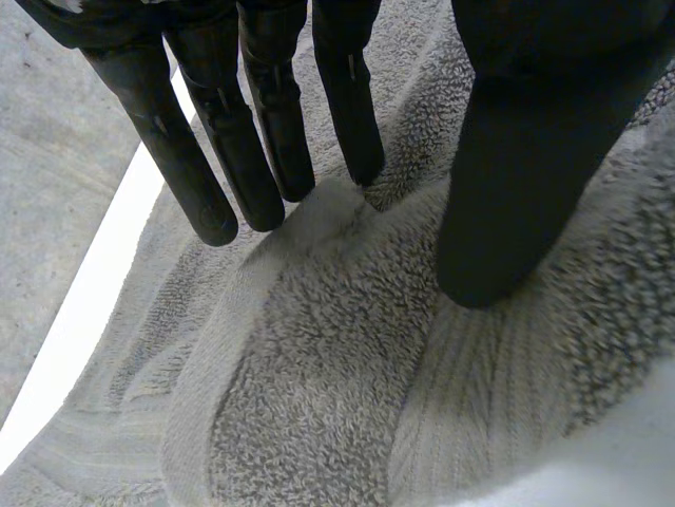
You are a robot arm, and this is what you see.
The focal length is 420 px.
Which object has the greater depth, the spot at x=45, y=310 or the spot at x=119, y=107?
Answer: The spot at x=119, y=107
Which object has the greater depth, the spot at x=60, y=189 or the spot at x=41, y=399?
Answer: The spot at x=60, y=189
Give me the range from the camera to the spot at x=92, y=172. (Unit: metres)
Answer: 0.553m
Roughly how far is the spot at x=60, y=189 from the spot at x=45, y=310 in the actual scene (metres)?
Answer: 0.153m
